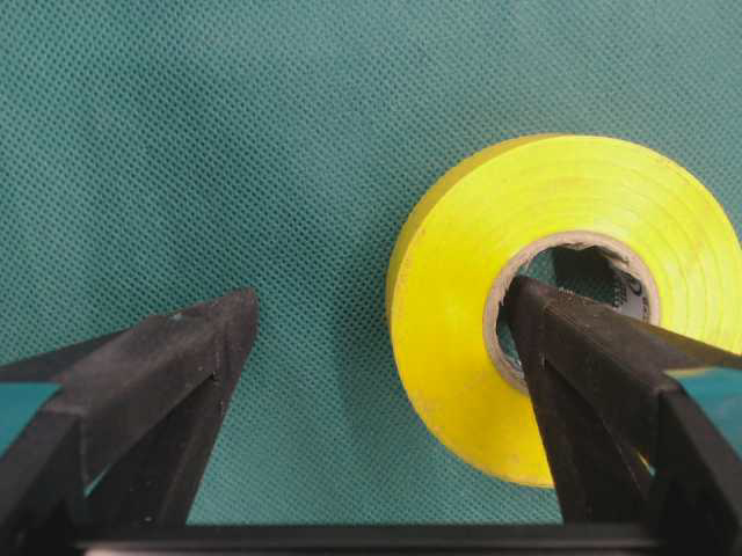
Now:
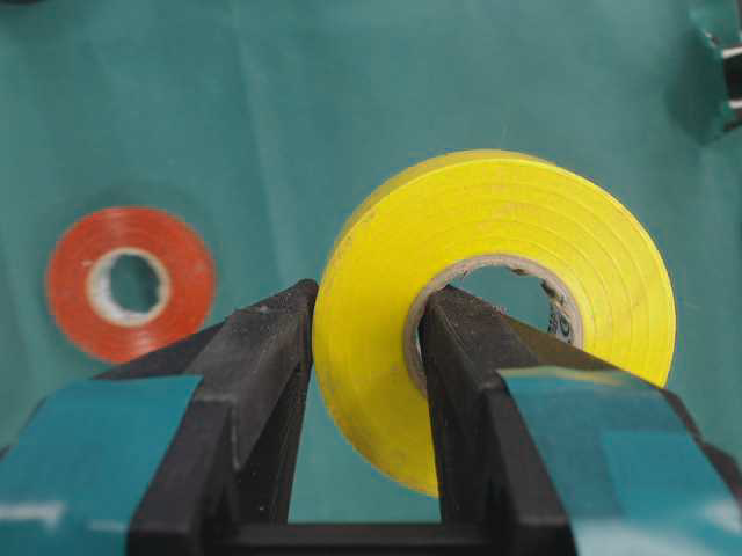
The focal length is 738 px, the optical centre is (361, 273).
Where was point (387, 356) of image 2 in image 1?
moved
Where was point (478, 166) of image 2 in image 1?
moved
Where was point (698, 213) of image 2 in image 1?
out of view
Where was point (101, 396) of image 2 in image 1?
on the gripper
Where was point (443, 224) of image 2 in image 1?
moved
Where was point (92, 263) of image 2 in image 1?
out of view
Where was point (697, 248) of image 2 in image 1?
out of view
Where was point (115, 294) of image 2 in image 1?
out of view
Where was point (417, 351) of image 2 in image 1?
moved
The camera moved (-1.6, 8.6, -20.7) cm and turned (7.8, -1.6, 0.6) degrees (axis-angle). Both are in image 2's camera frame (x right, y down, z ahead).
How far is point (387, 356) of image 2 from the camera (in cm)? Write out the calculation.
Match in image 1: it moved, so can't triangulate
Depth ≈ 12.2 cm
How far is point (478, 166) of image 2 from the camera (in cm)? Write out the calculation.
Match in image 1: it moved, so can't triangulate
Depth ≈ 11.4 cm
